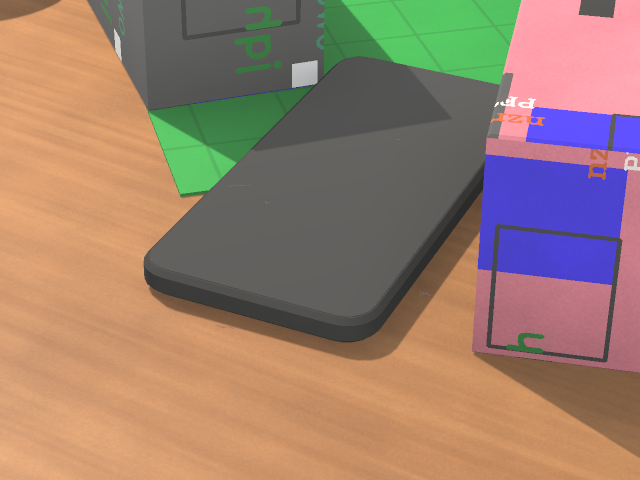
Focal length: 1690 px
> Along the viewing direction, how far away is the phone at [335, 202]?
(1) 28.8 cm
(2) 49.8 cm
2
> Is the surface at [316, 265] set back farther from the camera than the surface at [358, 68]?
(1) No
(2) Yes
1
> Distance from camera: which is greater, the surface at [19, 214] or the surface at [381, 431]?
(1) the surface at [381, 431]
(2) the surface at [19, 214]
2
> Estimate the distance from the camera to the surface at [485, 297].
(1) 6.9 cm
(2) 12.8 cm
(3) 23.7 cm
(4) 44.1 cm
4
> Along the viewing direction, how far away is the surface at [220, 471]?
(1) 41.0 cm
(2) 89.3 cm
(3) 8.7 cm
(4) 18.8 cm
1
